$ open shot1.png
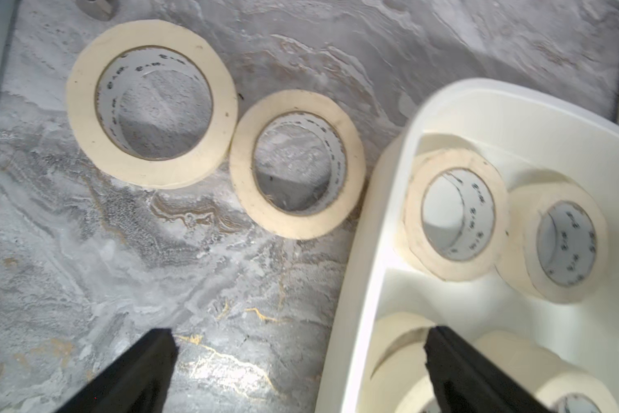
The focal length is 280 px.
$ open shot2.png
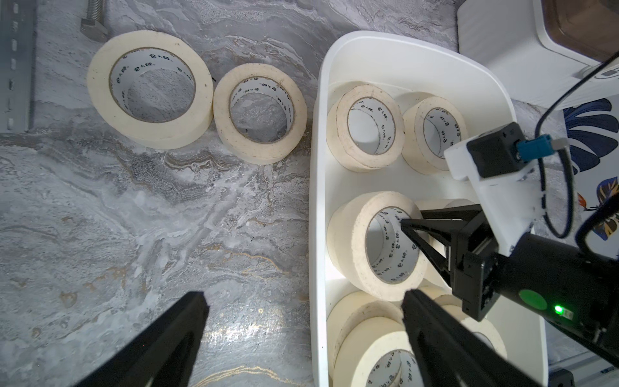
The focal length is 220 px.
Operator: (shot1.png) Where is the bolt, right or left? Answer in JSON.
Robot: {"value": "left"}
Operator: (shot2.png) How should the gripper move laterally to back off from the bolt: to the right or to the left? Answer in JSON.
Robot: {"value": "right"}
